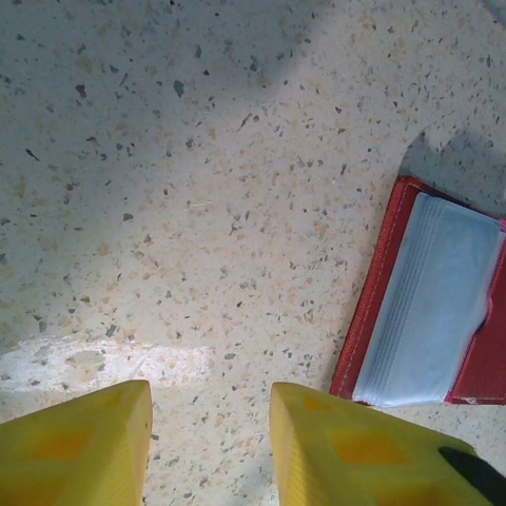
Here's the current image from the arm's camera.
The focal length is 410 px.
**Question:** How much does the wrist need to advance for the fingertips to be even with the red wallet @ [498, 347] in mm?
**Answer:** 120 mm

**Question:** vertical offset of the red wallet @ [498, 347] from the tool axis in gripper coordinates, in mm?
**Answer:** 83 mm down

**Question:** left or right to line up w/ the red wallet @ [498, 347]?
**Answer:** right

